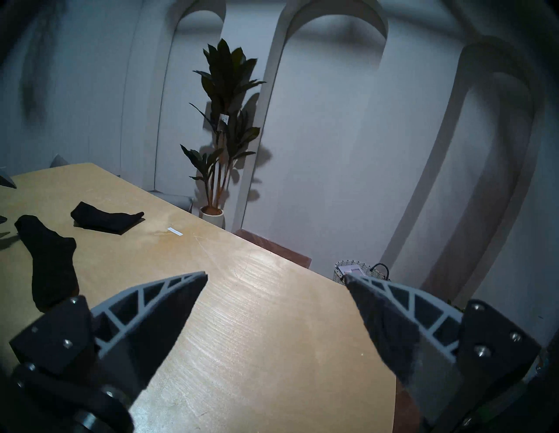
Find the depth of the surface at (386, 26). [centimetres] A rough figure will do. approx. 119 centimetres
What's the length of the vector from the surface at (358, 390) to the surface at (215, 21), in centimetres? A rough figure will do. approx. 264 centimetres
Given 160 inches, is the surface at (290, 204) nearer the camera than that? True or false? true
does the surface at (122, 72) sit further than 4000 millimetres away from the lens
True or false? false
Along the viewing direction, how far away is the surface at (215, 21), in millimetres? approx. 1710 millimetres
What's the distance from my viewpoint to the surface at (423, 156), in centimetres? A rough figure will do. approx. 129 centimetres
